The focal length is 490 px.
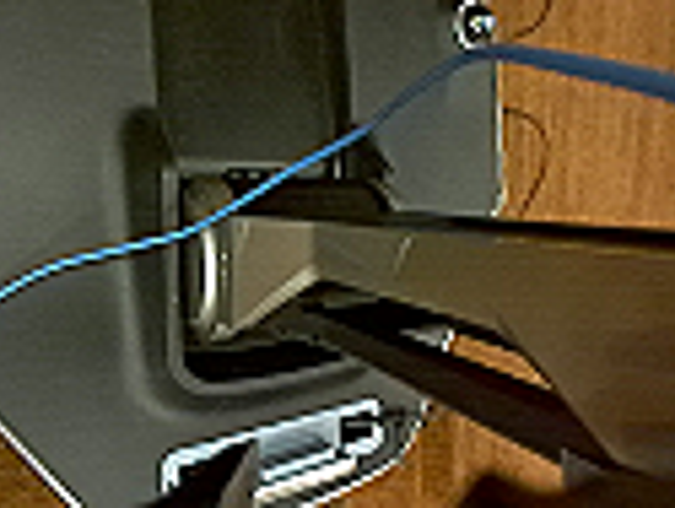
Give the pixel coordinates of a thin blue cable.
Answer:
[153, 245]

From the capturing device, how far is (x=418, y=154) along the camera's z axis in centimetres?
54.5

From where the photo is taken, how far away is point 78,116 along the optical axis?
0.36 metres

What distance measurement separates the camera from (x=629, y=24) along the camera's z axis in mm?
1258

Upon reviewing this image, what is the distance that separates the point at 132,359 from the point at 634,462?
0.35 m

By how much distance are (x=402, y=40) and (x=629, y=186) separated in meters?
1.09

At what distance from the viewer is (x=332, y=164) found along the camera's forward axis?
50.6 centimetres

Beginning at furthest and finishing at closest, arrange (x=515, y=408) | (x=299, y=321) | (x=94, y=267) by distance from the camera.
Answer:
(x=94, y=267) → (x=299, y=321) → (x=515, y=408)

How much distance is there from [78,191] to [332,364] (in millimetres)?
260

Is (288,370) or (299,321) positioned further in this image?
(288,370)

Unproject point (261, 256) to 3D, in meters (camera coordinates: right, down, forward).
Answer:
(-0.046, 0.002, 0.295)

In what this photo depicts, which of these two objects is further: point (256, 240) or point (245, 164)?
point (245, 164)

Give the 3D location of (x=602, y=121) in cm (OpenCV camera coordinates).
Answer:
(66.6, -33.4, 124.5)

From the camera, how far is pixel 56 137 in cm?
35.3

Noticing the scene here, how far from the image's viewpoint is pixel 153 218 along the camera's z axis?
379mm

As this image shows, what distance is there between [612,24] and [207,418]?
133.2cm

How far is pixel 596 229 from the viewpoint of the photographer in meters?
0.17

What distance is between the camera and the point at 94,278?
372mm
